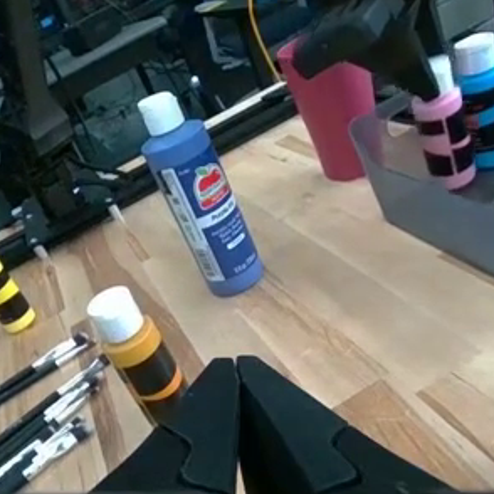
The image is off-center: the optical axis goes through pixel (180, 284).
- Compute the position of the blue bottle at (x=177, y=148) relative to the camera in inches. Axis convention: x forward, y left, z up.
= [15.1, 0.4, 3.8]
